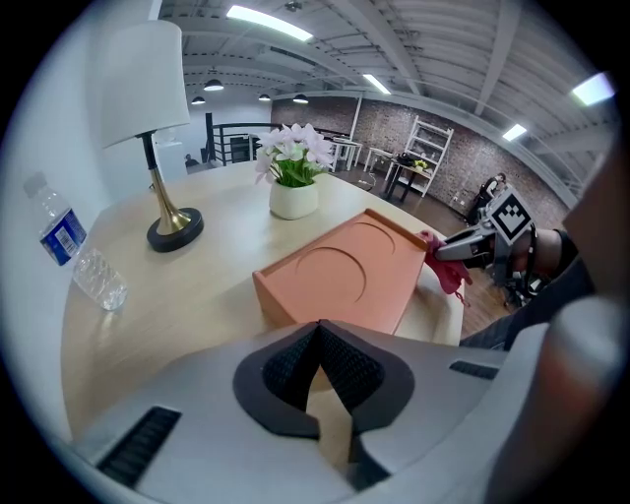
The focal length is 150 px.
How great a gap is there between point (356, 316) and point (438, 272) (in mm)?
235

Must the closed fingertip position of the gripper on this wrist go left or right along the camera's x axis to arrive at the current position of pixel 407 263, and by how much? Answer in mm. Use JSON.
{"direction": "right", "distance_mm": 124}

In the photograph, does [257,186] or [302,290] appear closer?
[302,290]

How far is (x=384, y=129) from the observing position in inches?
139.70

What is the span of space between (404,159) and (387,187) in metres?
0.86

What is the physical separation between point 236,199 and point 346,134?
530.8 cm

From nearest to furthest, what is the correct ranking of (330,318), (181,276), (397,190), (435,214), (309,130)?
(330,318) → (181,276) → (309,130) → (435,214) → (397,190)

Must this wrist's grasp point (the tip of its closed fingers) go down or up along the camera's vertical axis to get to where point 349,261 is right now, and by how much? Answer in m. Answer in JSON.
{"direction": "up", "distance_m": 0.038}

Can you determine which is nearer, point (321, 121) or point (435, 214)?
point (435, 214)

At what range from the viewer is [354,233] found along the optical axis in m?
0.23

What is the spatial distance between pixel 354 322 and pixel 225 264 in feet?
0.72

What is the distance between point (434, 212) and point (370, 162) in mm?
2544

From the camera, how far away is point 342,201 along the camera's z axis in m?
0.48

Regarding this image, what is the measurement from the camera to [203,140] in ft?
9.70

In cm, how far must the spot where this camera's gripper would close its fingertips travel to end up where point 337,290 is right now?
4.4

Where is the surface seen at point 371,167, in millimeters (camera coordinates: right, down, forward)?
(1754, -2568, 4186)

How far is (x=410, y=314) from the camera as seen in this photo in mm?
218

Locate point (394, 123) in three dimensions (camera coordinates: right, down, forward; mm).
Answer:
(2310, -3715, 3299)

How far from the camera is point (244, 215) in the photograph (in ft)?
1.10

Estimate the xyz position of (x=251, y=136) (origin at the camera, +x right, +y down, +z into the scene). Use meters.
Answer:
(-1.310, -2.301, 2.458)

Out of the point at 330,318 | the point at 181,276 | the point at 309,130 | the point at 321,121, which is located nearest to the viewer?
the point at 330,318

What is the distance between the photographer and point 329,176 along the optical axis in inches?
26.07

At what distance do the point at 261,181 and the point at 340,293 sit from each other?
1.677ft

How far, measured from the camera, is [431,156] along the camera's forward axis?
3137mm

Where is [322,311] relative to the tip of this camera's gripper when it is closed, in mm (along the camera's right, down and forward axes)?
(-2, 8, 28)

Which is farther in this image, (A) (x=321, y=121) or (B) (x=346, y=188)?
(A) (x=321, y=121)

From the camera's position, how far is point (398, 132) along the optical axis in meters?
3.37
